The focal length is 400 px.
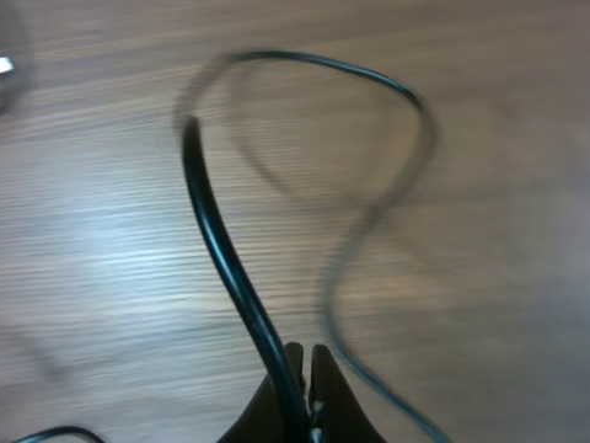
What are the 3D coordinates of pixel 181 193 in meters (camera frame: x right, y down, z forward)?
(-0.057, -0.014, 0.205)

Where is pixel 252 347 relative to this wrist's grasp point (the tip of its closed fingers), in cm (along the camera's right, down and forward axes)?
(-2.3, 2.7, 9.8)

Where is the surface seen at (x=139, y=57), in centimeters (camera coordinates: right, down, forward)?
(-8.3, -8.8, 21.6)

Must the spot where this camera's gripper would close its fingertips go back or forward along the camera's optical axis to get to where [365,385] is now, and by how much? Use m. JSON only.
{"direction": "forward", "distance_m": 0.094}

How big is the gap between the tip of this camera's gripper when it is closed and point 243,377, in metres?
0.109

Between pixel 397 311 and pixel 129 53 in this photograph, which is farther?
pixel 129 53

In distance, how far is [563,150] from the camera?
19.9 cm

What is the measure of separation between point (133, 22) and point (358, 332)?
0.664 feet

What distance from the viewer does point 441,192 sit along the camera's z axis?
0.652 ft

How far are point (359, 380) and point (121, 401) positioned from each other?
115mm

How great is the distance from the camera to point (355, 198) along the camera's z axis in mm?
200

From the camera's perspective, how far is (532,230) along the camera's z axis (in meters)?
0.194

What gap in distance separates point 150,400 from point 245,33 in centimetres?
19.3

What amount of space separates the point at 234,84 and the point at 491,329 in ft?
0.589

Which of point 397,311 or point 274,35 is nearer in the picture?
point 397,311

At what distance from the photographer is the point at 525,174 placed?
7.79 inches

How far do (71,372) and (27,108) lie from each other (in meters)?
0.138

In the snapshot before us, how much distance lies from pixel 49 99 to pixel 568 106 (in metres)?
0.274

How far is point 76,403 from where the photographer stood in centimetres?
19.4

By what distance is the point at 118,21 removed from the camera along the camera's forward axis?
0.219 m

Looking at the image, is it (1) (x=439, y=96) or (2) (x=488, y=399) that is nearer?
(2) (x=488, y=399)

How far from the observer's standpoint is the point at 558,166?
19.8 centimetres

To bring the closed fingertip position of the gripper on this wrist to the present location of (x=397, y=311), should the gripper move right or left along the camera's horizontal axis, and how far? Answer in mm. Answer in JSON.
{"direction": "right", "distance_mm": 47}

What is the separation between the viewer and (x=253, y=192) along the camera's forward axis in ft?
0.667

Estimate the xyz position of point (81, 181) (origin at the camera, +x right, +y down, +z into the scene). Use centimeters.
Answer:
(-10.9, -2.1, 20.8)
